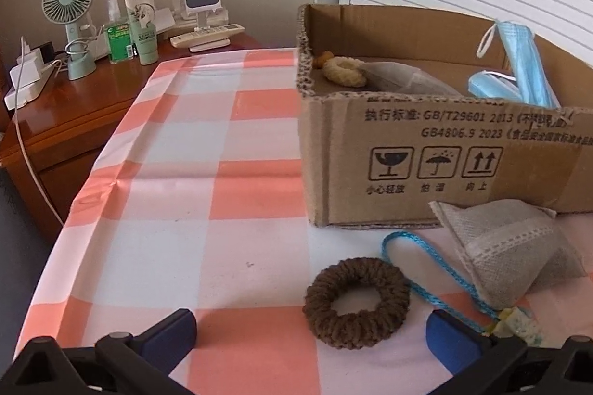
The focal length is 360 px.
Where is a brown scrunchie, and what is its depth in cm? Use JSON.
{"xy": [352, 331], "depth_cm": 14.2}
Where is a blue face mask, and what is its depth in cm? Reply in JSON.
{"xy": [521, 49], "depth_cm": 20.5}
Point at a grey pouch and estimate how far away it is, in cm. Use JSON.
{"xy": [394, 77], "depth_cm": 25.0}
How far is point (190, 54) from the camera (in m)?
0.56
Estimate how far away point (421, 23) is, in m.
0.33
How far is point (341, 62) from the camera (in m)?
0.29
